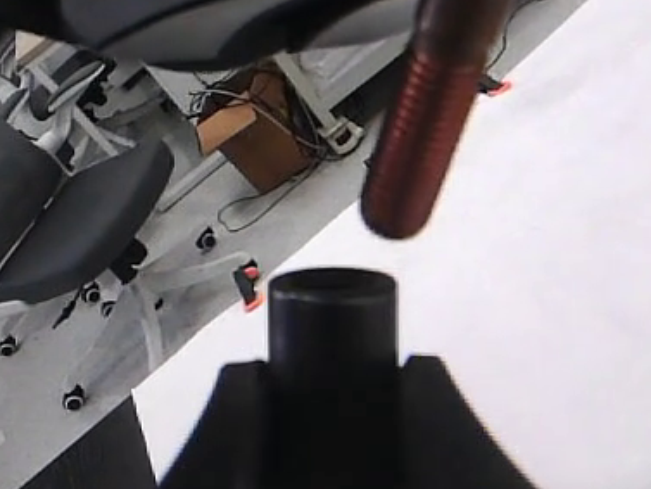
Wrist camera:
### Give me the depth of point (206,175). Reply in plain English.
The camera is 3.02 m from point (206,175).

### Is there a black cylindrical sleeve in view?
Yes.

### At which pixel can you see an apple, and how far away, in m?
I can't answer that: there isn't an apple in the photo.

### What's the range from the camera to point (45,349)? Reply in plain English.
2.74 m.

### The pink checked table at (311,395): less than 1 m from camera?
I can't spot any pink checked table.

